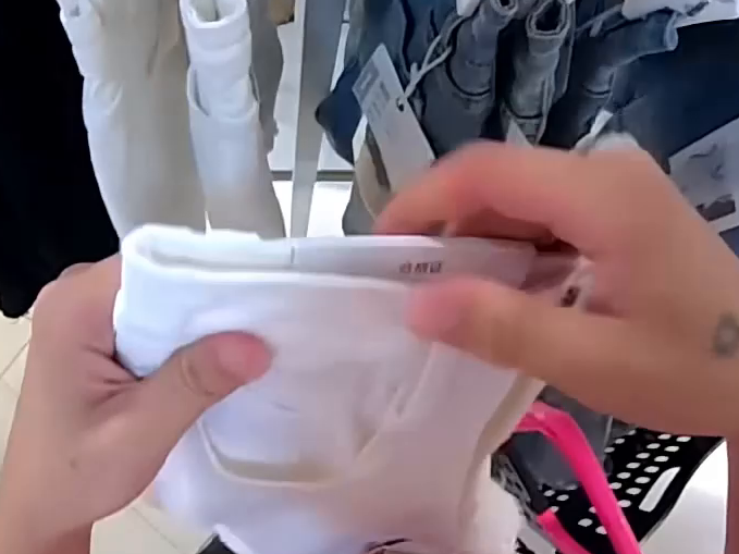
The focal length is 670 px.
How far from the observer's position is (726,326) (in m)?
0.161

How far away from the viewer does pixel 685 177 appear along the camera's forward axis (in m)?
0.488

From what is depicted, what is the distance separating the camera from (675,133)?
0.512m

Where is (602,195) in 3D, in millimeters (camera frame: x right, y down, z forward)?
(57, -22, 159)

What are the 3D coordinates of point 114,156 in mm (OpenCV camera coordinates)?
(-125, -65, 314)

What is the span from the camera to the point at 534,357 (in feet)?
0.554

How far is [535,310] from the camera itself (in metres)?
0.169

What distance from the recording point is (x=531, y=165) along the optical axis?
168 millimetres

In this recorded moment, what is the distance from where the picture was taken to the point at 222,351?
0.602ft

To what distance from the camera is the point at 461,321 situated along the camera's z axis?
0.172 metres

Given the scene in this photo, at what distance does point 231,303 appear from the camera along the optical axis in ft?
0.562
